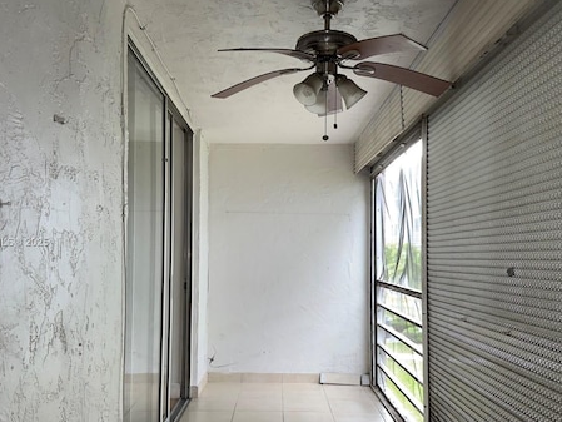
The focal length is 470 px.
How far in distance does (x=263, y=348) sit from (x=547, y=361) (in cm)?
377

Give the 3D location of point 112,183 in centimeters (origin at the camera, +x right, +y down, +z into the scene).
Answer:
(-74, -12, 210)

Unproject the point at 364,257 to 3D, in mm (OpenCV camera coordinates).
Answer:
(922, 513, 5125)

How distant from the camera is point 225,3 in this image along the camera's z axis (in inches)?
92.9

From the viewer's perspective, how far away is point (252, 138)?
5.04 meters

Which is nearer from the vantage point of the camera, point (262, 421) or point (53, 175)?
point (53, 175)

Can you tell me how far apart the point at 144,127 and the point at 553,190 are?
226 centimetres

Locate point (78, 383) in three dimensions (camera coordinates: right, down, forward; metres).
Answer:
(-0.73, 0.63, 1.68)

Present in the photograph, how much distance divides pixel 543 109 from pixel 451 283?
114 centimetres

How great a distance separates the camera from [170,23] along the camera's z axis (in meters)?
2.56

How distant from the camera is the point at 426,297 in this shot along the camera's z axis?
2.93 m

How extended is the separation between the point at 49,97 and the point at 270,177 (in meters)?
3.76

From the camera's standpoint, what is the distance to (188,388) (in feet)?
14.1

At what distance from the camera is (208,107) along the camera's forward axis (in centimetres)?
399

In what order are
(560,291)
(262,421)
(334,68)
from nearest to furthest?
(560,291) < (334,68) < (262,421)

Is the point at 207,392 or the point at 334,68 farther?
the point at 207,392

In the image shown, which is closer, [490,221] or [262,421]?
[490,221]

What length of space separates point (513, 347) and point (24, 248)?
1.77 meters

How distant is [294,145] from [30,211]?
4031mm

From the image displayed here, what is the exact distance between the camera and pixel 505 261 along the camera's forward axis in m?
1.92

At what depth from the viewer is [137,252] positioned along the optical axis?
8.85ft

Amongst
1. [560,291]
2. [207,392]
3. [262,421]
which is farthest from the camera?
[207,392]

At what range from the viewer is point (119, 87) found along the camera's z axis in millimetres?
2216
